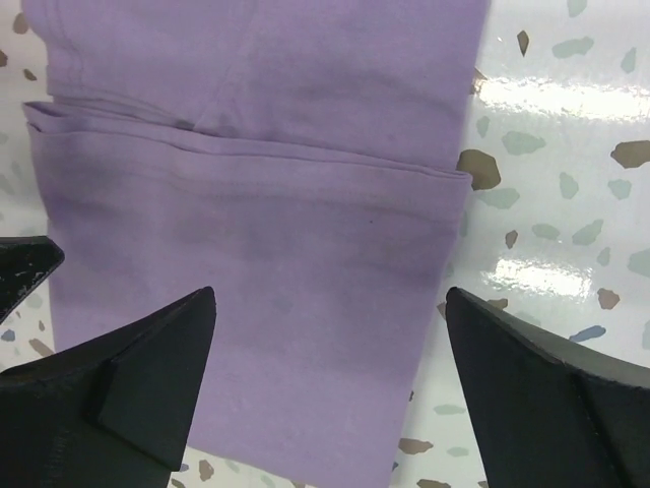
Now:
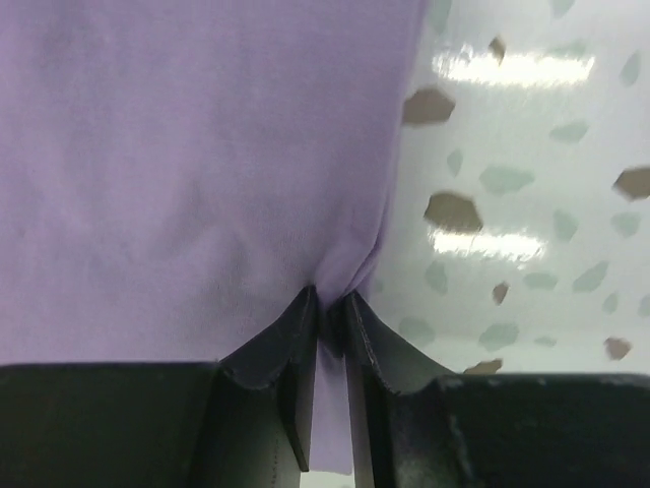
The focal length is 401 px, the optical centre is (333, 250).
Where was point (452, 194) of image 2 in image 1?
[479, 151]
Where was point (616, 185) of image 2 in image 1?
[613, 154]
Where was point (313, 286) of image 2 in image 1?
moved
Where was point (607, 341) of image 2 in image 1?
[600, 291]
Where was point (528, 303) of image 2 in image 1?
[534, 250]
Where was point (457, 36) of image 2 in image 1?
[493, 28]
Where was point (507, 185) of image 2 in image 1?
[523, 148]
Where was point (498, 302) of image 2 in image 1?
[508, 247]
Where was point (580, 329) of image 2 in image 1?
[577, 278]
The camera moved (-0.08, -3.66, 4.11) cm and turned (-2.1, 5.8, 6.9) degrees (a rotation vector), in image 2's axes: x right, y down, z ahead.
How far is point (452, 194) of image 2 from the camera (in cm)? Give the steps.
In image 1: (479, 151)
Lens distortion: small
Corrected for the turn = (479, 151) rotated by (2.1, -5.8, -6.9) degrees = (422, 124)
Shift in y = 124 − 194 = -70 px
Pixels from centre = 124 − 250 = -126 px
Depth = (focal length × move down − pixels from centre × move ahead) ÷ shift = (401 × (-3.66) − (-126) × 4.11) ÷ (-70) = (-1467.66 − (-517.86)) ÷ (-70) = -949.8 ÷ (-70) = 13.6 cm
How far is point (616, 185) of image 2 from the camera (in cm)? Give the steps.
In image 1: (613, 154)
Lens distortion: small
Corrected for the turn = (613, 154) rotated by (2.1, -5.8, -6.9) degrees = (546, 116)
Shift in x = 546 − 616 = -70 px
Pixels from centre = 546 − 333 = 213 px
Depth = (focal length × move right − pixels from centre × move ahead) ÷ shift = (401 × (-0.08) − 213 × 4.11) ÷ (-70) = (-32.08 − 875.43) ÷ (-70) = -907.51 ÷ (-70) = 13.0 cm
